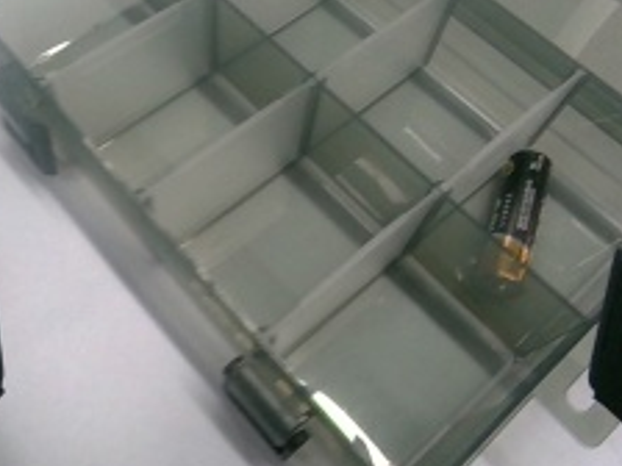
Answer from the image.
Question: Tell me the width of the dark battery in the real world.
Answer: Approx. 0.5in

Question: What is the distance between the camera and the dark battery?
Answer: Approx. 7.5in

